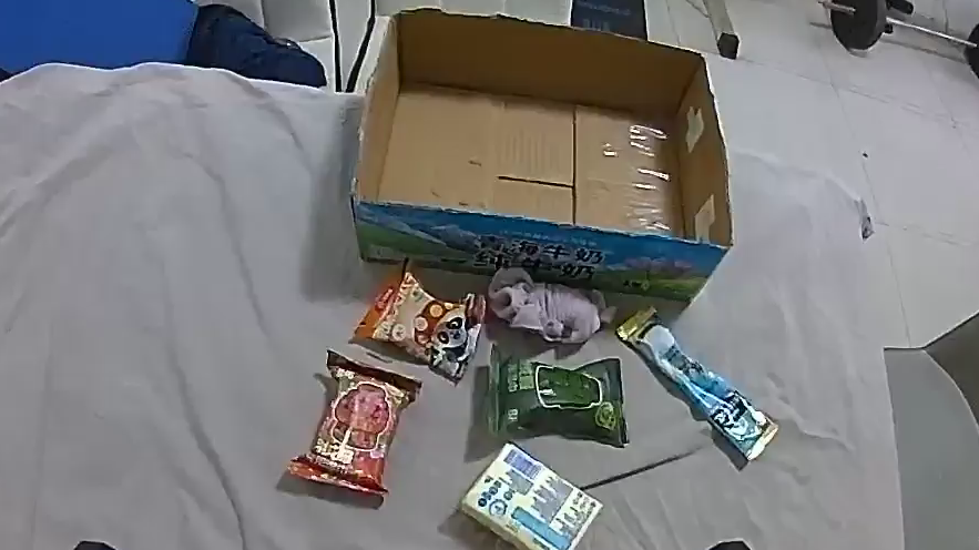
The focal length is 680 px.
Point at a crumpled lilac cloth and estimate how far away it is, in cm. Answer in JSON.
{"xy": [546, 308], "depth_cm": 57.2}
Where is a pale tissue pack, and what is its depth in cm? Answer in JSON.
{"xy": [531, 505], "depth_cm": 48.7}
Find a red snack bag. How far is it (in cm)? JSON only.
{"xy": [354, 430], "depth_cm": 53.6}
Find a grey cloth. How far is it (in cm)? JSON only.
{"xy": [97, 314], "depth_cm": 59.3}
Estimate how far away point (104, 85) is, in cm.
72.4
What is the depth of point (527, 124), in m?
0.697
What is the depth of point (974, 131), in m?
1.749
